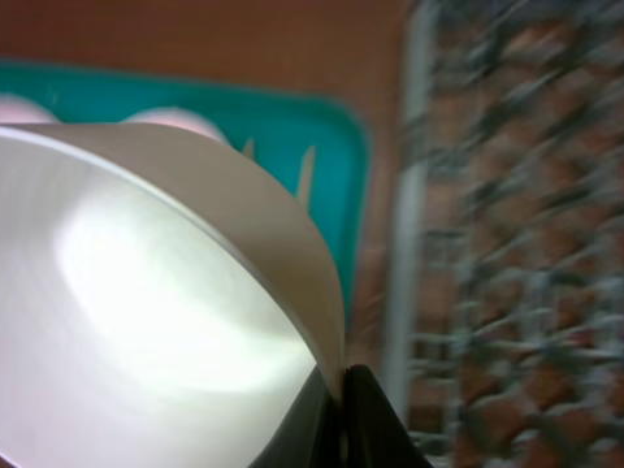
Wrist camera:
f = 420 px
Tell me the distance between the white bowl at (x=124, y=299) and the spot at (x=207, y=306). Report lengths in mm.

28 mm

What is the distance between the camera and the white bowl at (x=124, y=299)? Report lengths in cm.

14.2 cm

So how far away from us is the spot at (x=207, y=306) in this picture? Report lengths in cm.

14.0 cm

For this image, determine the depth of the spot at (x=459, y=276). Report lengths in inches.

12.2 in

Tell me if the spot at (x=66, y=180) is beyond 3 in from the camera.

yep

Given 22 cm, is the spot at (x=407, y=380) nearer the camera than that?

nope

